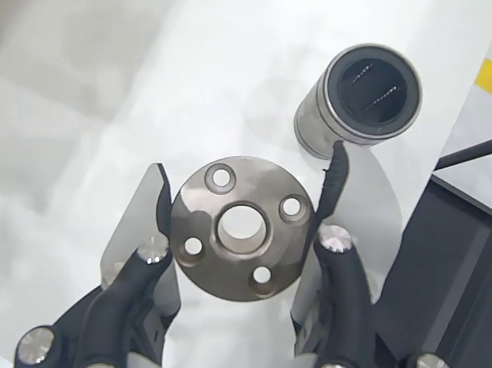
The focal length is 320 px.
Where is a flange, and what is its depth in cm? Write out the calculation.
Pixel: (202, 212)
Endpoints: (215, 296), (265, 160)
Span in pixels = sqrt((265 - 215)^2 + (296 - 160)^2) = 145 px
True span ≈ 5.1 cm
Depth = focal length * true span / span in pixels = 320 * 5.1 / 145 = 11.3 cm
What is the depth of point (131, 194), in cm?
22.7
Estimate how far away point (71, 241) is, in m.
0.223
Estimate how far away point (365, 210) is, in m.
0.094
